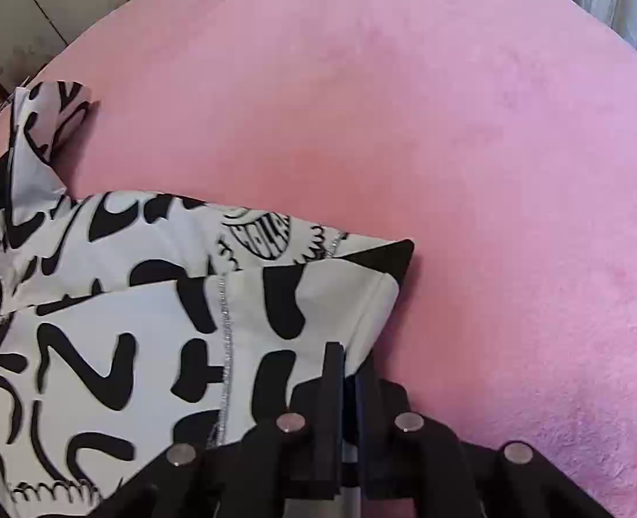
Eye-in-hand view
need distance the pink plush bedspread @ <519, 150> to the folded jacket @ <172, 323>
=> About 172 millimeters.
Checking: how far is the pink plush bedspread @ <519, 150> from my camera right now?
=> About 135 millimeters.
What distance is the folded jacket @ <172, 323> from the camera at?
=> About 143 millimeters.
